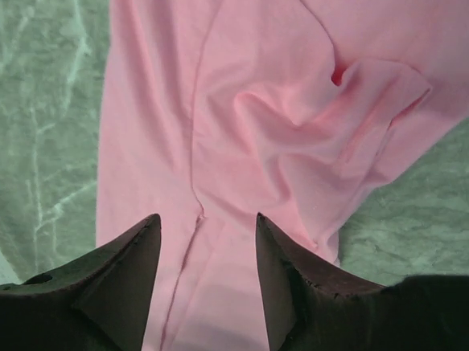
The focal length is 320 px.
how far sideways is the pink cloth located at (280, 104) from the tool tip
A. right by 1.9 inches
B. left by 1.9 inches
A
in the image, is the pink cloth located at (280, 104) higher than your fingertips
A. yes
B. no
A
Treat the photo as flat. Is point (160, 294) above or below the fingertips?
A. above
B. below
B
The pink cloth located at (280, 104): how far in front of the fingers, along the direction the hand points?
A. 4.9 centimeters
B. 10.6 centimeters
B
